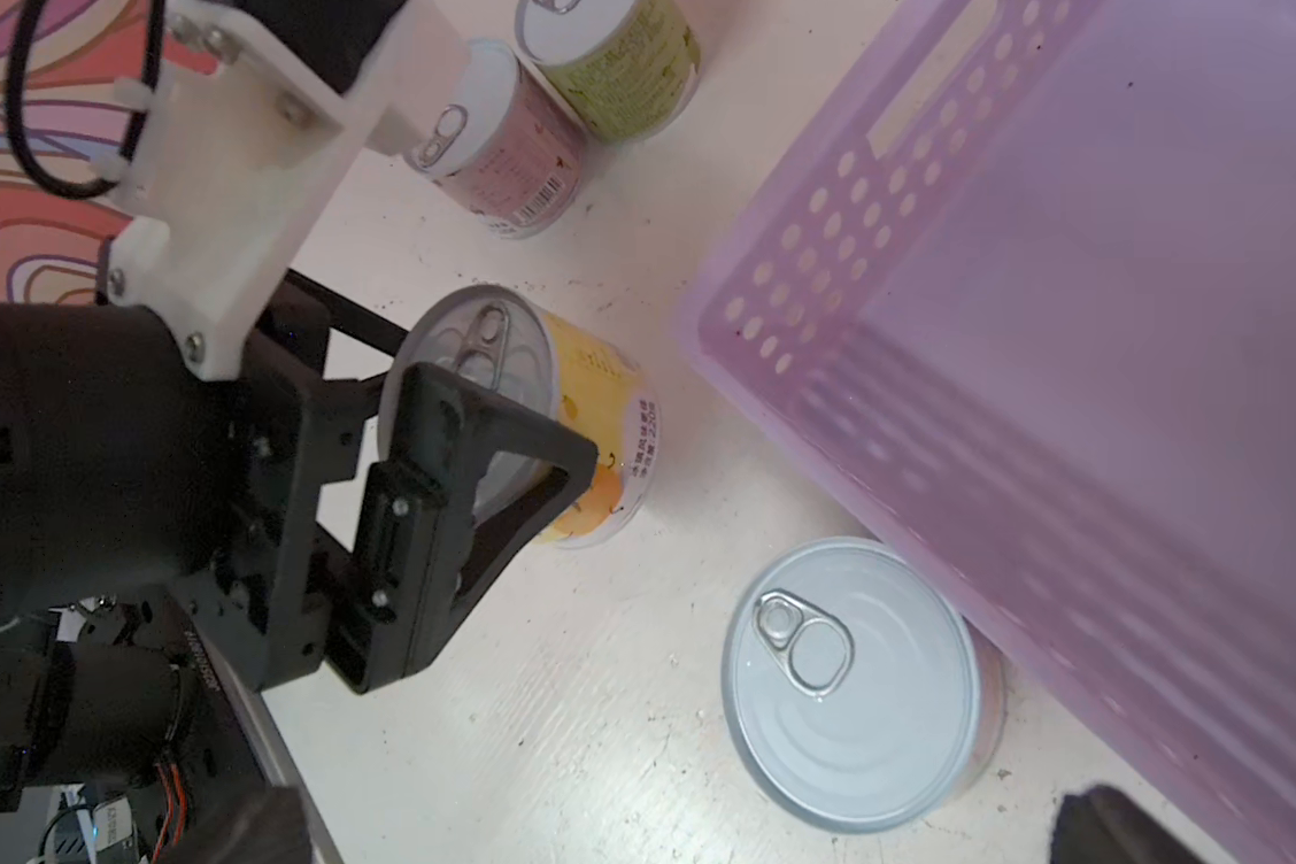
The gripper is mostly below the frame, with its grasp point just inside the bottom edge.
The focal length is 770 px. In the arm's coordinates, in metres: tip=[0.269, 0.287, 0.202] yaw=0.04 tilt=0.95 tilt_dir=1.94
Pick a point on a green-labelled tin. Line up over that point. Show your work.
Green-labelled tin: at (618, 29)
Spot straight below the gripper: (902, 794)
Gap right in the image ≈ -0.099 m
Gap up in the image ≈ 0.295 m
Image right, in the arm's axes = (cos(yaw), sin(yaw)) = (cos(0.04), sin(0.04)) = (0.999, 0.040)
Image up, in the arm's axes = (-sin(yaw), cos(yaw)) = (-0.040, 0.999)
Move = gap right × image right + gap up × image up = -0.099 × (0.999, 0.040) + 0.295 × (-0.040, 0.999) = (-0.111, 0.291) m
New position = tip + move = (0.269, 0.287) + (-0.111, 0.291) = (0.158, 0.578) m
Length of the move = √((-0.111)² + 0.291²) = 0.311 m
Lined up before moving (within 0.02 m)? 0.311 ≥ 0.02, so no
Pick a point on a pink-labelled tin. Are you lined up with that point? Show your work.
Pink-labelled tin: at (851, 684)
Spot straight below the gripper: (902, 794)
Gap right in the image ≈ -0.012 m
Gap up in the image ≈ 0.026 m
Image right, in the arm's axes = (cos(yaw), sin(yaw)) = (cos(0.04), sin(0.04)) = (0.999, 0.040)
Image up, in the arm's axes = (-sin(yaw), cos(yaw)) = (-0.040, 0.999)
Move = gap right × image right + gap up × image up = -0.012 × (0.999, 0.040) + 0.026 × (-0.040, 0.999) = (-0.013, 0.025) m
New position = tip + move = (0.269, 0.287) + (-0.013, 0.025) = (0.256, 0.312) m
Length of the move = √((-0.013)² + 0.025²) = 0.028 m
Lined up (within 0.02 m)? 0.028 ≥ 0.02, so no
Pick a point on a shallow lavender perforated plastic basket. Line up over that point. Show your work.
Shallow lavender perforated plastic basket: at (831, 184)
Spot straight below the gripper: (902, 794)
Gap right in the image ≈ -0.004 m
Gap up in the image ≈ 0.178 m
Image right, in the arm's axes = (cos(yaw), sin(yaw)) = (cos(0.04), sin(0.04)) = (0.999, 0.040)
Image up, in the arm's axes = (-sin(yaw), cos(yaw)) = (-0.040, 0.999)
Move = gap right × image right + gap up × image up = -0.004 × (0.999, 0.040) + 0.178 × (-0.040, 0.999) = (-0.011, 0.178) m
New position = tip + move = (0.269, 0.287) + (-0.011, 0.178) = (0.258, 0.465) m
Length of the move = √((-0.011)² + 0.178²) = 0.178 m
Lined up before moving (within 0.02 m)? 0.178 ≥ 0.02, so no
